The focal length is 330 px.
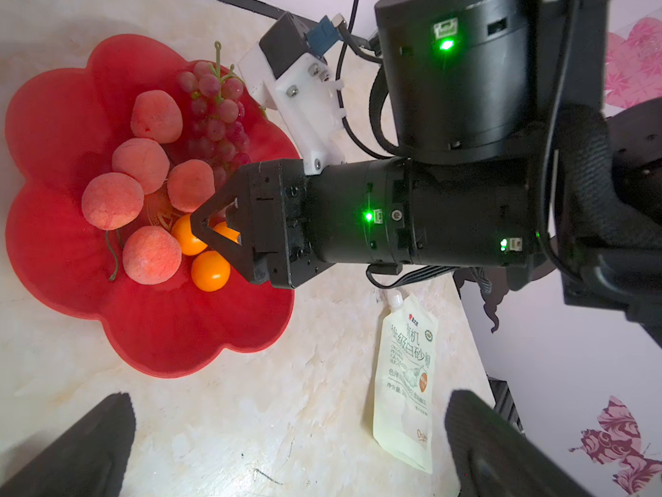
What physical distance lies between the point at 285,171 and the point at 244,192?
3.5 centimetres

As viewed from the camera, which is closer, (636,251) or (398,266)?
(636,251)

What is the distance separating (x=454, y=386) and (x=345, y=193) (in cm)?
53.0

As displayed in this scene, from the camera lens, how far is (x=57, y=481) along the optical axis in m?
0.066

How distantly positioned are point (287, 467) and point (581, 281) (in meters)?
0.292

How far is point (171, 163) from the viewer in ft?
0.922

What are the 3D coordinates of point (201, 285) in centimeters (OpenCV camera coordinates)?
(-11.1, 2.9, 27.0)

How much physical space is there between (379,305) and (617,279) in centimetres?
37.3

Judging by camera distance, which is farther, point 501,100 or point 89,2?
point 89,2

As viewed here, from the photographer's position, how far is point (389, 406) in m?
0.432

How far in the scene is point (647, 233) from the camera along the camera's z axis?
0.409 ft

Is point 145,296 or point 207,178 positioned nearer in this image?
point 145,296

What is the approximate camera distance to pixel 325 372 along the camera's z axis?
0.386 metres

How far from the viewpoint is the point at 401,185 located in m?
0.169

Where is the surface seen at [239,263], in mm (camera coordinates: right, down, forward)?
(-58, 8, 202)

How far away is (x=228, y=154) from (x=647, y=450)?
837mm

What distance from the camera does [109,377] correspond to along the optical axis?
8.75 inches

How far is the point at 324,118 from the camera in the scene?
19.8 cm

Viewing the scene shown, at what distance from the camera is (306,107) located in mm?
199

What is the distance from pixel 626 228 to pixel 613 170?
3.4cm

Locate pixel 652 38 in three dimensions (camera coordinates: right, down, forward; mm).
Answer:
(463, -289, 531)

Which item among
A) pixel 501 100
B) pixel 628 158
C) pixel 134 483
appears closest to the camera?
pixel 501 100

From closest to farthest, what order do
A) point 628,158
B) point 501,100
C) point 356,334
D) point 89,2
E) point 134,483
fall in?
point 501,100 < point 628,158 < point 134,483 < point 89,2 < point 356,334
